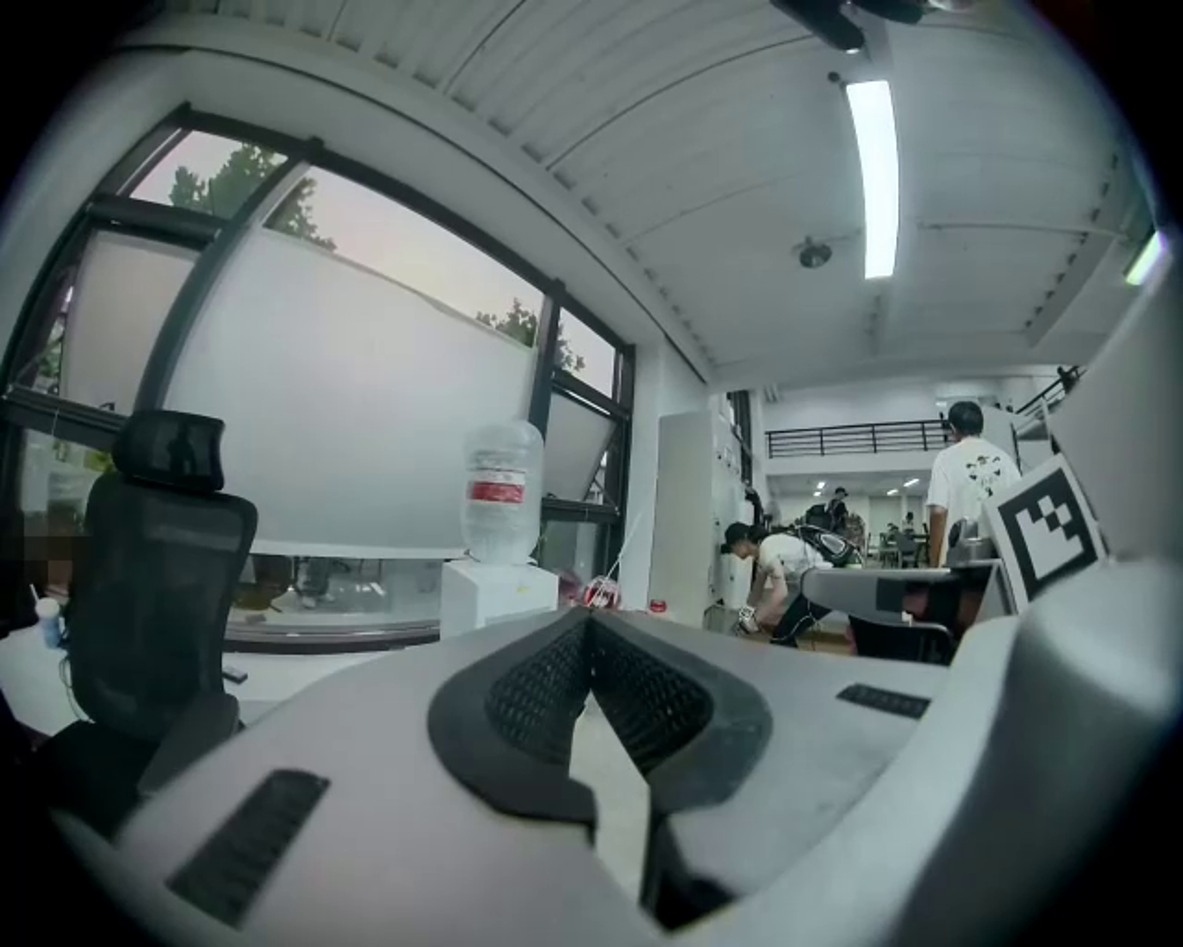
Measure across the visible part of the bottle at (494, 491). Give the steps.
Physical size: about 23.1 cm
Endpoints: (466, 490), (539, 494)
Size in the image = sqrt((539 - 466)^2 + (494 - 490)^2) = 73 px
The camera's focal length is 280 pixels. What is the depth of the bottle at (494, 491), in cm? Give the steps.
Distance from the camera = focal length * physical size / size in the image = 280 * 23.1 / 73 = 88.6 cm
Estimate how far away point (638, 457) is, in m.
2.15
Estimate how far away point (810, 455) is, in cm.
624.1
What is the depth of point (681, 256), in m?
1.67
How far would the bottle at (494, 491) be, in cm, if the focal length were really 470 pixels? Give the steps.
Distance from the camera = focal length * physical size / size in the image = 470 * 23.1 / 73 = 148.7 cm
